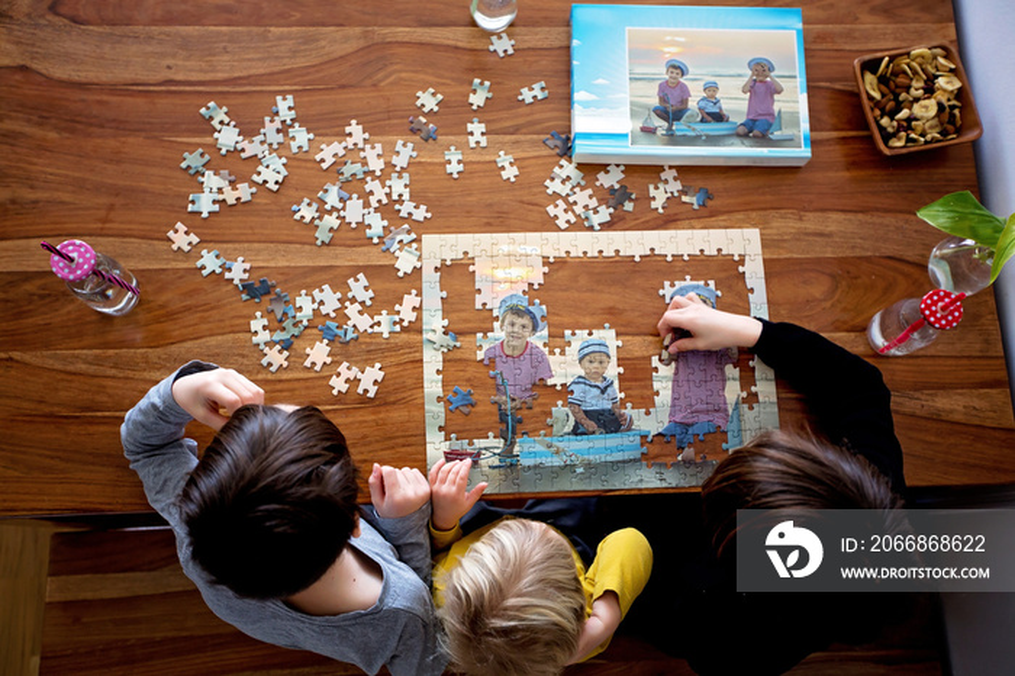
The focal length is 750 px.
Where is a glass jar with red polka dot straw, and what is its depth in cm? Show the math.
Pixel: (914, 322)
Opposite edges: (870, 343), (964, 296)
Span in the image = √((964 − 870)² + (343 − 296)²) = 105 px
Physical span ≈ 13.5 cm
Depth = focal length × physical span / span in the image = 750 × 13.5 / 105 = 96.4 cm
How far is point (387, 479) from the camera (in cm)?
93.0
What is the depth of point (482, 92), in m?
1.034
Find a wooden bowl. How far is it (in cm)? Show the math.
Pixel: (962, 96)
Opposite edges: (853, 71), (982, 126)
Span in the image = √((982 − 853)² + (126 − 71)²) = 140 px
Physical span ≈ 19.1 cm
Depth = focal length × physical span / span in the image = 750 × 19.1 / 140 = 102.3 cm
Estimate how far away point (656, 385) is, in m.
0.979
